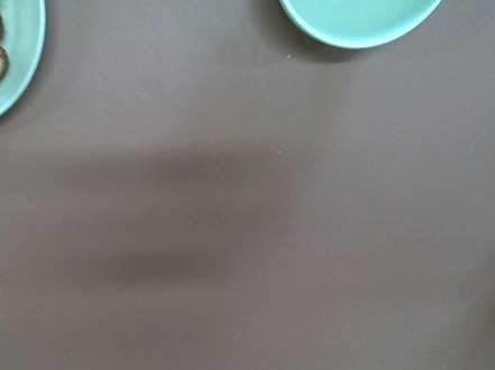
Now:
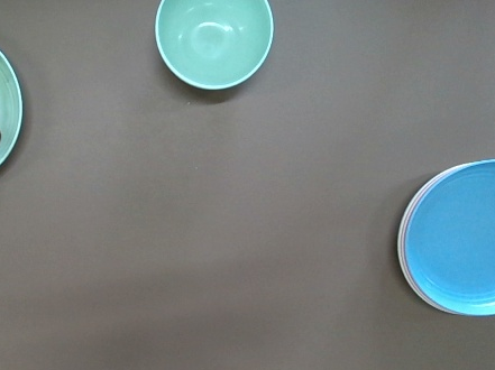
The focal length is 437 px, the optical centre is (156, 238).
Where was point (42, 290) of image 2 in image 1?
[47, 282]
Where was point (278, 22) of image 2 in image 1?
out of view
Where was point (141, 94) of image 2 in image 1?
[223, 32]
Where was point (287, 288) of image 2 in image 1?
[361, 321]
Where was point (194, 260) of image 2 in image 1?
[252, 272]
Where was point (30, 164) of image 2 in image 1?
[48, 112]
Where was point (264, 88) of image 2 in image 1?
[403, 48]
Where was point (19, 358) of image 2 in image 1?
[12, 356]
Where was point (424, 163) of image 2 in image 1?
out of view
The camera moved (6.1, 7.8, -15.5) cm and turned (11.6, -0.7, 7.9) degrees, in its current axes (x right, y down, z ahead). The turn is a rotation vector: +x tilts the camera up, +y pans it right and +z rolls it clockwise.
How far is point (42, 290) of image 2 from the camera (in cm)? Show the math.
Same point in image 1: (47, 282)
Lens distortion: small
With the camera's turn undone = (47, 282) rotated by (-11.6, 0.7, -7.9) degrees = (61, 389)
Shift in y = 389 − 290 = 99 px
Pixels from centre = 389 − 238 = 151 px
Depth = (focal length × move down − pixels from centre × move ahead) / shift = (437 × 7.8 − 151 × (-15.5)) / 99 = (3408.6 − (-2340.5)) / 99 = 5749.1 / 99 = 58.1 cm
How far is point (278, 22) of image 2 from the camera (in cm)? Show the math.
Same point in image 1: out of view, so can't triangulate
Depth by eye ≈ 54.1 cm
